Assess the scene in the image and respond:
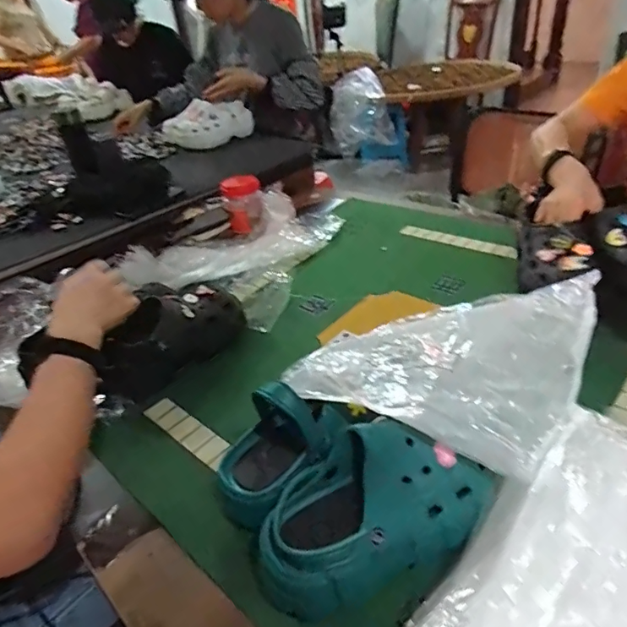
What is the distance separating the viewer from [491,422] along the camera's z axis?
45.7 centimetres

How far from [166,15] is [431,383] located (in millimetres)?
2212

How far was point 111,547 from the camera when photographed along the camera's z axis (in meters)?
0.521

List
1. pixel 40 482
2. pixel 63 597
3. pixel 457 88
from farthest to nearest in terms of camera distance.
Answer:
pixel 457 88, pixel 63 597, pixel 40 482

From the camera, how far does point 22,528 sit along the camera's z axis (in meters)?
0.435

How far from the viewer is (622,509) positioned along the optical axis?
385 mm

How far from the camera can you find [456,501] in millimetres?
448

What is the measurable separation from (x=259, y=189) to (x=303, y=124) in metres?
0.627

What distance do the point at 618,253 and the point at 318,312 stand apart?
1.536 ft

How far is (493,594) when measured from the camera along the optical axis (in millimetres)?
372

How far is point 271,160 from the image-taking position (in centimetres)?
162.8

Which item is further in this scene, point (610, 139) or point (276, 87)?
point (276, 87)

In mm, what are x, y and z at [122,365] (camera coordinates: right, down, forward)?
(-271, 74, 677)

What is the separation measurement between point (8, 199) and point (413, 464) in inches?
44.99

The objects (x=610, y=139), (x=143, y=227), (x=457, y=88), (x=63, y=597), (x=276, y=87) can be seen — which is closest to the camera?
(x=63, y=597)

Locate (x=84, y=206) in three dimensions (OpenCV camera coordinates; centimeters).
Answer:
(-53.5, -24.9, 111.0)

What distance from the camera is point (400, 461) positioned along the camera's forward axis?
0.461 m

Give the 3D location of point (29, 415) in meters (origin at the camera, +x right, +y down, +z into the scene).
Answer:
(-0.280, 0.100, 0.469)

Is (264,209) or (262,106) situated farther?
(262,106)

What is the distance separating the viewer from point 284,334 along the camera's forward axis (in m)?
0.838

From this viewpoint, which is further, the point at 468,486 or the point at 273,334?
the point at 273,334

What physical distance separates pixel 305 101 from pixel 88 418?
132.7 cm

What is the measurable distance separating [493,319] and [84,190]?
939 millimetres
